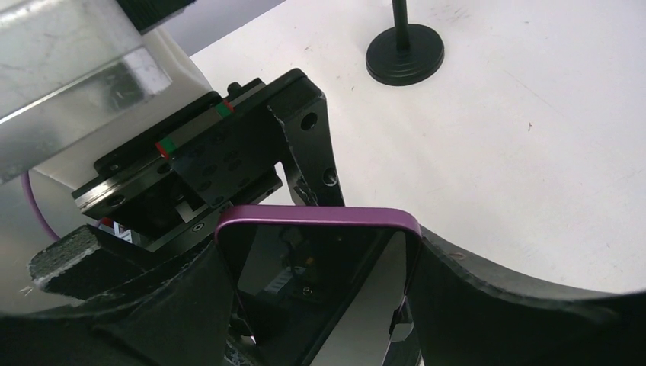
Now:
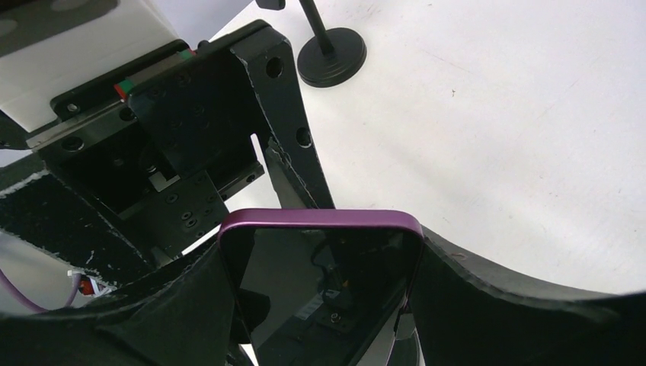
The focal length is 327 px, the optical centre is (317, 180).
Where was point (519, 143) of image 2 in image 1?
[591, 201]
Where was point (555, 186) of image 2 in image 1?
[622, 259]
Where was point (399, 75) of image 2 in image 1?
[474, 93]
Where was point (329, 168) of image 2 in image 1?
[376, 173]
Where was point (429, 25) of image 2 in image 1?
[520, 45]
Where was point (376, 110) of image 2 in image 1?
[440, 123]
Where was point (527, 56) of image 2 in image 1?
[625, 107]
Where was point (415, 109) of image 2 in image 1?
[483, 134]
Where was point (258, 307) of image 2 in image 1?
moved
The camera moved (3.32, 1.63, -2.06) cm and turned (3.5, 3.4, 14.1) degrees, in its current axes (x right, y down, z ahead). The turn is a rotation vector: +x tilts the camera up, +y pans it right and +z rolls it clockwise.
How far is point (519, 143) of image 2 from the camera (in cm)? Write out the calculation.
Same point in image 1: (591, 201)
Lens distortion: too large to triangulate
Depth by eye: about 36.3 cm
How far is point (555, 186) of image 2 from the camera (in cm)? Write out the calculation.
Same point in image 1: (622, 259)
Lens distortion: too large to triangulate
Depth by eye: about 33.0 cm
